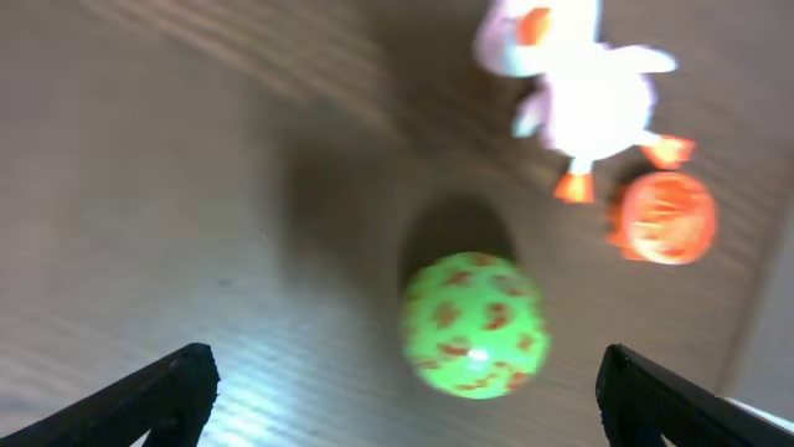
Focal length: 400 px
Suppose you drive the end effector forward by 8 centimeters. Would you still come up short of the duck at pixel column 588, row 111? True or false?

True

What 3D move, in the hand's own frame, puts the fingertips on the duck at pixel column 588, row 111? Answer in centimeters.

Measured from the fingertips in the gripper frame, the duck at pixel column 588, row 111 lies 9.6 centimeters right, 3.4 centimeters up and 13.7 centimeters forward.

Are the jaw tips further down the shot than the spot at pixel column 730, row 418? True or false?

False.

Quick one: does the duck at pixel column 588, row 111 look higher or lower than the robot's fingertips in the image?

The duck at pixel column 588, row 111 is higher in the image.

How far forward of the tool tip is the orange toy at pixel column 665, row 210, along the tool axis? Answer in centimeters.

13.2 centimeters.

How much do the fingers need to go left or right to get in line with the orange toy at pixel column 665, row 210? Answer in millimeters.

Probably 147 millimeters right.

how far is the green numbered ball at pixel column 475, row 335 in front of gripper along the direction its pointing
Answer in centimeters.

That'd be 5.3 centimeters.

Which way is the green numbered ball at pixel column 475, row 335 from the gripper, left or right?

It's right for the green numbered ball at pixel column 475, row 335.

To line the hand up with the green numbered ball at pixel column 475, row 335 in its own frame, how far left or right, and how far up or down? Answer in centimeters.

To center the green numbered ball at pixel column 475, row 335 on the tool axis, the gripper moves 3.1 centimeters right and 3.7 centimeters down.

